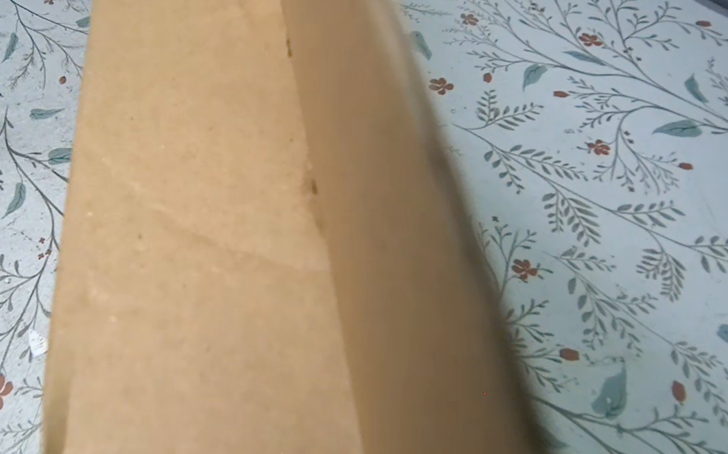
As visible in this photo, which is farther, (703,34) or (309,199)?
(703,34)

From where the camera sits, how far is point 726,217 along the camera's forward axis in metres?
0.38

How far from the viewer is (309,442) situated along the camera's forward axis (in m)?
0.07

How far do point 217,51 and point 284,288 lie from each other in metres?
0.05

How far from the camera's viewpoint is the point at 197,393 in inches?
2.74

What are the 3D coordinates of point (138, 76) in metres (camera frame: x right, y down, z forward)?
(-0.048, -0.031, 0.098)

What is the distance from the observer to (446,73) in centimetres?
40.6

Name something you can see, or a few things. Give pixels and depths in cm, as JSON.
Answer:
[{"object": "box", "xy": [211, 301], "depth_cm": 7.7}]

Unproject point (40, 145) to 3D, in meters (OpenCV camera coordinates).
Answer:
(-0.226, -0.053, 0.302)

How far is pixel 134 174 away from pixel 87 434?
0.142ft

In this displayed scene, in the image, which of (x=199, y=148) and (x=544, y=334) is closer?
(x=199, y=148)

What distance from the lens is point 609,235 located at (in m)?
0.35

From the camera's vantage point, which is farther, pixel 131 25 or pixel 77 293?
pixel 131 25

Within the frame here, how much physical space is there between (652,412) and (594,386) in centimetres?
2.6

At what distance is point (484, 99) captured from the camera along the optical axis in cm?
39.8

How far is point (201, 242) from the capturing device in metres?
0.08

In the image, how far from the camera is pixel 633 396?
30.5cm

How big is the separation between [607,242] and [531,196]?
0.152 ft
